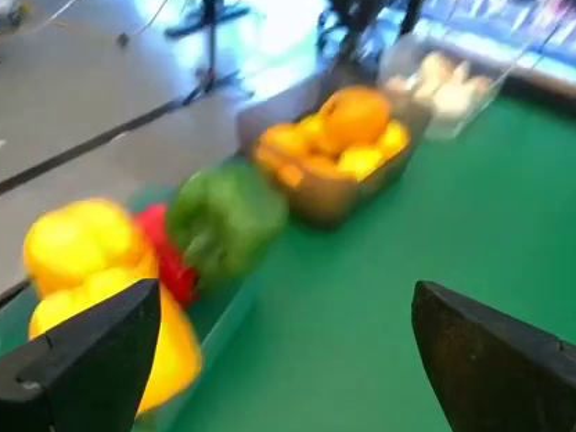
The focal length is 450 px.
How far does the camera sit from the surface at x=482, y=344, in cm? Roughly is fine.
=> 8
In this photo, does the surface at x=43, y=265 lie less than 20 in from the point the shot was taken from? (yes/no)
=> yes
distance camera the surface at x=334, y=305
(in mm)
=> 394
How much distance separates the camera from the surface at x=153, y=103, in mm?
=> 2160
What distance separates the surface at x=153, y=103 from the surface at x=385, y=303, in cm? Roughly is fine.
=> 201
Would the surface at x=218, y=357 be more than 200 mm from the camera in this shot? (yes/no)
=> yes
